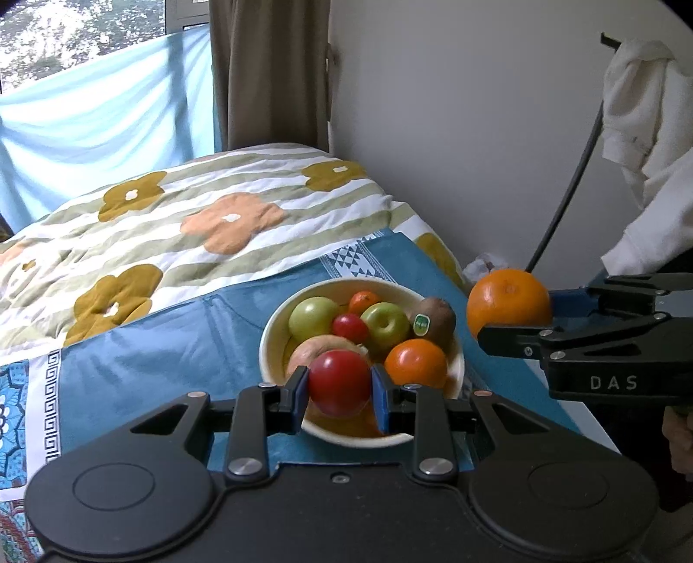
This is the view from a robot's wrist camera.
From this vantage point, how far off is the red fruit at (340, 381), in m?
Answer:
0.139 m
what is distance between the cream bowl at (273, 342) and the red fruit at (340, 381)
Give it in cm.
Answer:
19.1 cm
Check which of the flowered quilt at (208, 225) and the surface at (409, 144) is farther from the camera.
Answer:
the surface at (409, 144)
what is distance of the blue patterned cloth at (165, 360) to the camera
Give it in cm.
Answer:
32.1 cm
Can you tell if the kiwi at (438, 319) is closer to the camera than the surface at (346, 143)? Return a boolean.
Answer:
true
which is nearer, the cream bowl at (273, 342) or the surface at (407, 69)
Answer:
the cream bowl at (273, 342)
